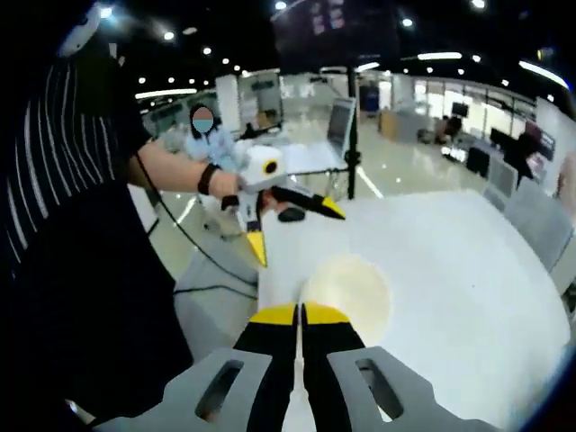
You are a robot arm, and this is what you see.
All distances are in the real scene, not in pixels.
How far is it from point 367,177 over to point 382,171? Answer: 0.42 m
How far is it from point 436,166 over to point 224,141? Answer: 3.93 m
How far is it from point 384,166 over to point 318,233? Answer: 3.07 m
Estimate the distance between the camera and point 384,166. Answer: 3.10 m
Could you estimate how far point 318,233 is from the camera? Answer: 0.60 m
